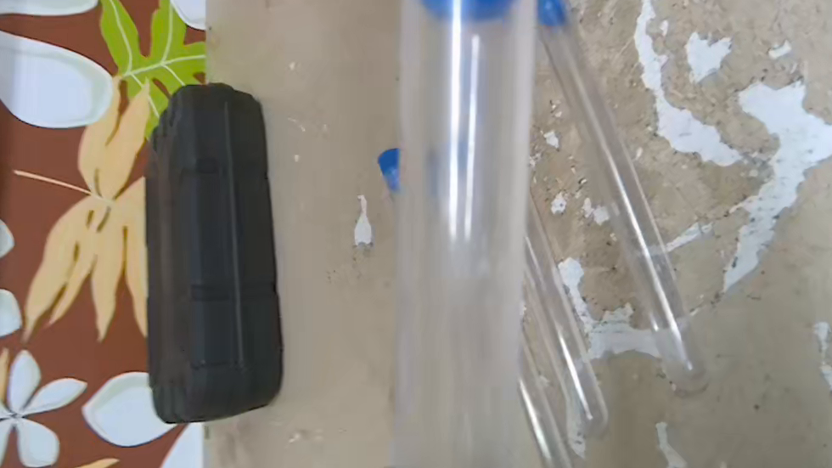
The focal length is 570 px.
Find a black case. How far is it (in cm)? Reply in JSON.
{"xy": [213, 268], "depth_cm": 42.0}
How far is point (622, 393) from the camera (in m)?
0.213
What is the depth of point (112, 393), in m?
0.553
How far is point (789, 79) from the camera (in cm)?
17.5
